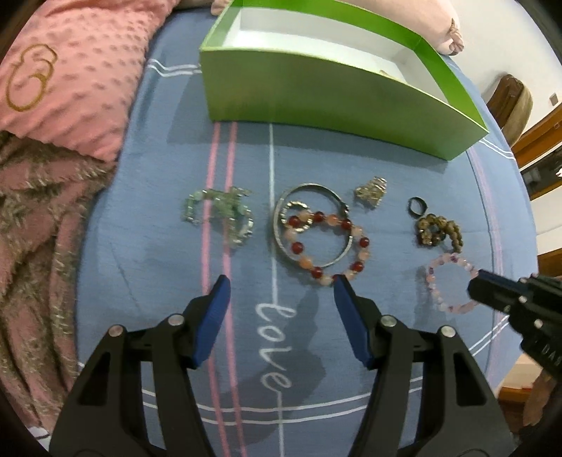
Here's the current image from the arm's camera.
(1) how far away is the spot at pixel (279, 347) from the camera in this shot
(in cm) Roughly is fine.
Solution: 13 centimeters, roughly.
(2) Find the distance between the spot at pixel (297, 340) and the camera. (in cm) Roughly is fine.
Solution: Around 13 centimeters.
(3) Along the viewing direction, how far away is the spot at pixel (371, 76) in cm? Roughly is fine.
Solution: 11 centimeters or so.
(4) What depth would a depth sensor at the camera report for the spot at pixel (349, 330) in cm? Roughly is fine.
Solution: It's 9 centimeters away.
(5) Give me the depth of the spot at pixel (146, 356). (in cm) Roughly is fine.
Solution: Approximately 6 centimeters.
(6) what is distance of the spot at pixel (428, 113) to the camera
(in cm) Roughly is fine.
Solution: Somewhere near 13 centimeters.
